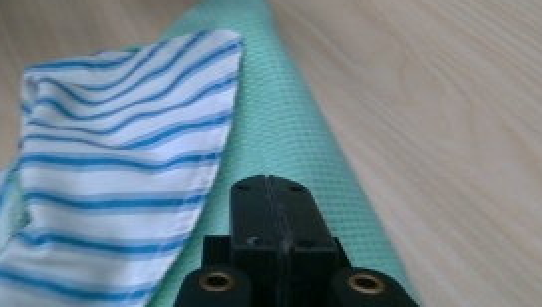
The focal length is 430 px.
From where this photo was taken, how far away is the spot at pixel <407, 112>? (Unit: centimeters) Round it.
Approximately 19 centimeters
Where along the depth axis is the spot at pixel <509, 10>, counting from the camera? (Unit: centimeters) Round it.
Approximately 24 centimeters
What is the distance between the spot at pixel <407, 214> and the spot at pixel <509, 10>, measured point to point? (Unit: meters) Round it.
Approximately 0.14 meters
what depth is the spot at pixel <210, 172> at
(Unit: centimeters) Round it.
Approximately 16 centimeters
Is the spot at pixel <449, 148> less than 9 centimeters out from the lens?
No
